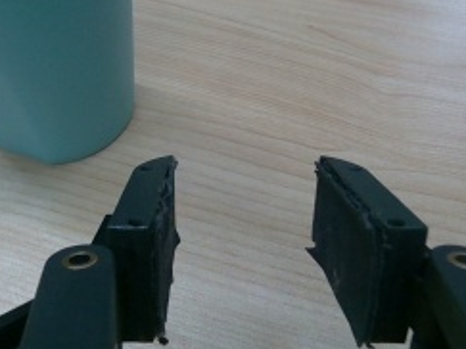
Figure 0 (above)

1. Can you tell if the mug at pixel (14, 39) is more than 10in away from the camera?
no
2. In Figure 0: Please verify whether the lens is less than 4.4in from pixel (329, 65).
no
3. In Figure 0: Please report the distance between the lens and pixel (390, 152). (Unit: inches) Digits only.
7.7
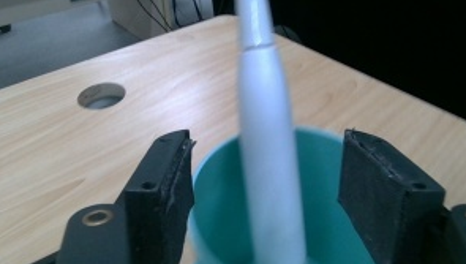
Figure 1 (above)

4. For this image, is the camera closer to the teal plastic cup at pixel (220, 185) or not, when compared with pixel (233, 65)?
yes
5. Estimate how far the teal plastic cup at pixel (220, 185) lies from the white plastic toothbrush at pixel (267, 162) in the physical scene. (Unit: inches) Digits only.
1.2
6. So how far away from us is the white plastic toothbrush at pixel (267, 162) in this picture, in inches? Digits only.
5.8
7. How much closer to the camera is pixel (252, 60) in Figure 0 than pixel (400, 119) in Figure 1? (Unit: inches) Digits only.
3.9
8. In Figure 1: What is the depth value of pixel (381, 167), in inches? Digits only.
3.1
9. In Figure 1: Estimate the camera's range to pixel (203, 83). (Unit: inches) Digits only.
14.8
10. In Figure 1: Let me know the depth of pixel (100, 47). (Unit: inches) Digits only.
62.4
